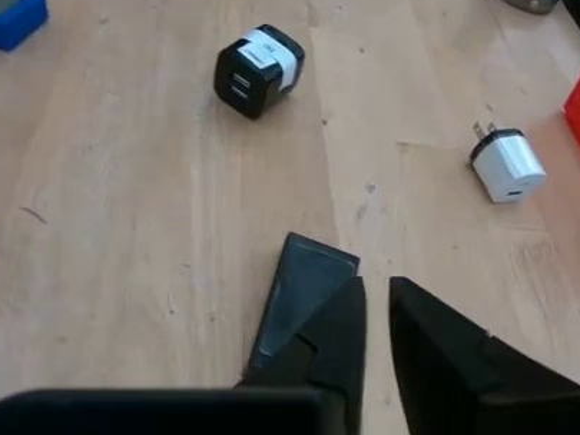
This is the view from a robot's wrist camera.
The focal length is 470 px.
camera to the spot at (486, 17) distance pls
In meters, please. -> 0.403
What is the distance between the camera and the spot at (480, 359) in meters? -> 0.063
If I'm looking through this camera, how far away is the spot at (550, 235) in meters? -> 0.269
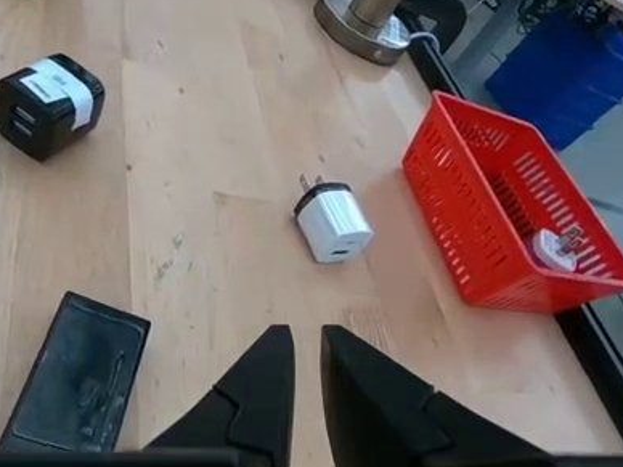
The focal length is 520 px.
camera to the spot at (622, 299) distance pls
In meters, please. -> 2.382
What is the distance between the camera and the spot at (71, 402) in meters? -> 0.161
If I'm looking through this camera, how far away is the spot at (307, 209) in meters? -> 0.287
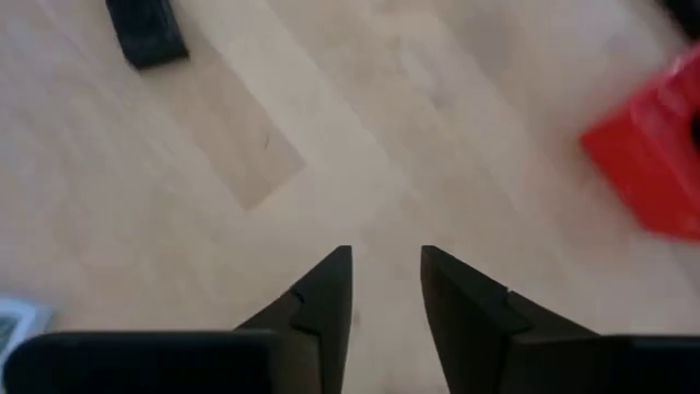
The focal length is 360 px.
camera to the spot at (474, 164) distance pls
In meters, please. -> 0.240
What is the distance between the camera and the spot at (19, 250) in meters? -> 0.199
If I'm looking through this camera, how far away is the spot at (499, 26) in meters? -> 0.257
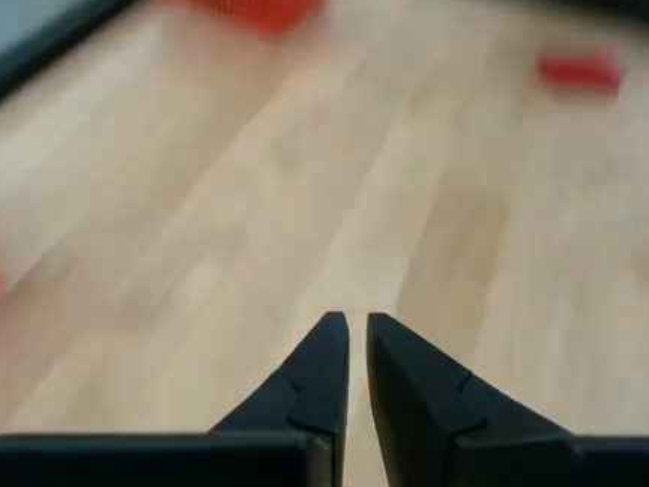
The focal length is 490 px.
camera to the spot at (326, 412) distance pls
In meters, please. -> 0.064
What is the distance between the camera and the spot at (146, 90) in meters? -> 0.354
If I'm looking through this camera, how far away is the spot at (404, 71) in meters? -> 0.397
